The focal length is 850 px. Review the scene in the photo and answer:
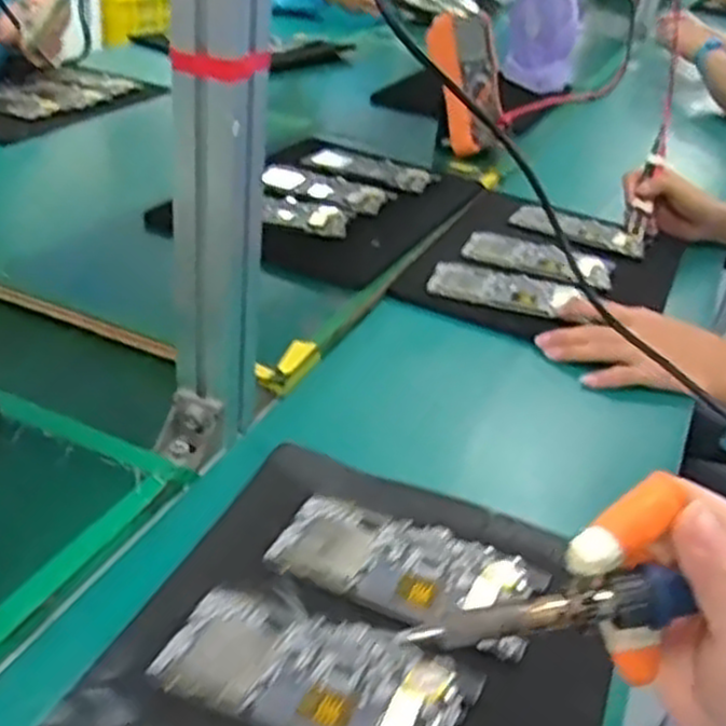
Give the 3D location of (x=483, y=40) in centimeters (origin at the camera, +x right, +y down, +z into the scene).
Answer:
(16.4, -43.5, 118.0)

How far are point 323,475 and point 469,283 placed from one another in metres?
0.339

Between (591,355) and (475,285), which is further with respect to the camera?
(475,285)

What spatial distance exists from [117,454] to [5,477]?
0.068 meters

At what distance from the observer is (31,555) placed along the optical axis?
47.9 cm

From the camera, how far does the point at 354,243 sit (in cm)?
87.0

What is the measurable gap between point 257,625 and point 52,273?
2.846 ft

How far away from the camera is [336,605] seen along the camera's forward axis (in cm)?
47.0

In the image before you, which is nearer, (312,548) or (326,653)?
(326,653)

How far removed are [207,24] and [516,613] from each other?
13.60 inches

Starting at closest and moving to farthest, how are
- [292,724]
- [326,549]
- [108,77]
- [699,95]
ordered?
[292,724]
[326,549]
[108,77]
[699,95]

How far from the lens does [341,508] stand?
21.11 inches

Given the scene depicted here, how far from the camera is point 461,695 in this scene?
16.45 inches

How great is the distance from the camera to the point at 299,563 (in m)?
0.496

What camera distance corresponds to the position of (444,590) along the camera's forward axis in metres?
0.489

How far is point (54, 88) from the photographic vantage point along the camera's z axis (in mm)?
1255

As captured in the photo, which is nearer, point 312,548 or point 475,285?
point 312,548

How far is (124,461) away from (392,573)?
193 millimetres

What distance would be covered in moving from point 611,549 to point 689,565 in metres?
0.027

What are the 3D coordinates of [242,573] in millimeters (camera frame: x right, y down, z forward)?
(-69, 121, 482)

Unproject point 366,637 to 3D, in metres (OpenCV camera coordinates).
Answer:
(0.002, 0.147, 0.447)

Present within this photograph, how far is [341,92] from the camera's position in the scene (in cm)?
163.0

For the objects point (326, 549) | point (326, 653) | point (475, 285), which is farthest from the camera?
point (475, 285)
